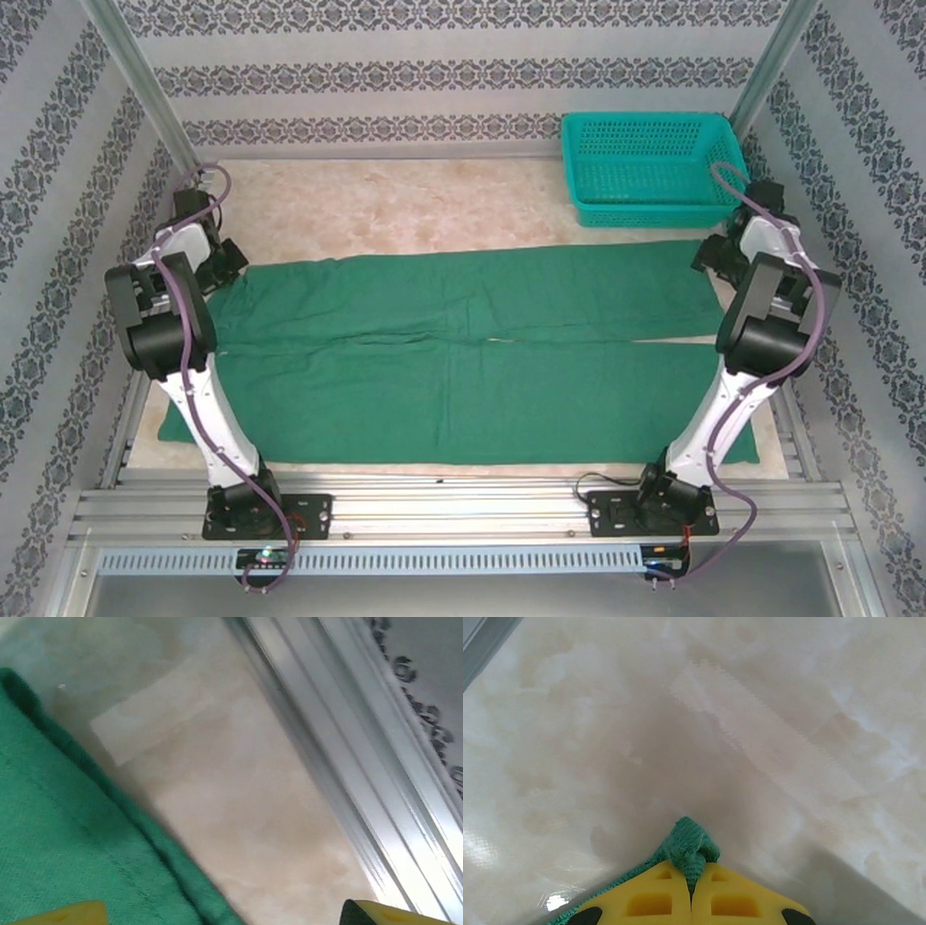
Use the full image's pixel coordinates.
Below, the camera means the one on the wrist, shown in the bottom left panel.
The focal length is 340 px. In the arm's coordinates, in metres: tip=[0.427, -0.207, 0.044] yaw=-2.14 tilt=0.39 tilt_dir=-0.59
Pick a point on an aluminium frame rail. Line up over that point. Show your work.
Aluminium frame rail: pixel (337, 733)
Going straight down, the gripper lands at: (225, 878)
Gap right in the picture: about 0.044 m
Gap up in the picture: about 0.053 m
Picture right, in the arm's axes = (cos(yaw), sin(yaw)) = (cos(-2.14), sin(-2.14)) = (-0.539, -0.842)
Picture up, in the arm's axes = (-sin(yaw), cos(yaw)) = (0.842, -0.539)
Move = gap right * picture right + gap up * picture up = 0.044 * (-0.539, -0.842) + 0.053 * (0.842, -0.539) = (0.021, -0.066) m
New position = tip + move = (0.427, -0.207) + (0.021, -0.066) = (0.448, -0.273) m
Length of the move = sqrt(0.021^2 + (-0.066)^2) = 0.069 m
Lined up before moving (within 0.02 m)? 0.069 >= 0.02, so no
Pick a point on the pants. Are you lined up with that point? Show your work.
Pants: pixel (42, 828)
Going straight down, the gripper lands at: (225, 878)
Gap right in the picture: about -0.063 m
Gap up in the picture: about 0.020 m
Picture right, in the arm's axes = (cos(yaw), sin(yaw)) = (cos(-2.14), sin(-2.14)) = (-0.539, -0.842)
Picture up, in the arm's axes = (-sin(yaw), cos(yaw)) = (0.842, -0.539)
Move = gap right * picture right + gap up * picture up = -0.063 * (-0.539, -0.842) + 0.020 * (0.842, -0.539) = (0.051, 0.042) m
New position = tip + move = (0.427, -0.207) + (0.051, 0.042) = (0.478, -0.165) m
Length of the move = sqrt(0.051^2 + 0.042^2) = 0.066 m
Lined up (within 0.02 m)? 0.066 >= 0.02, so no
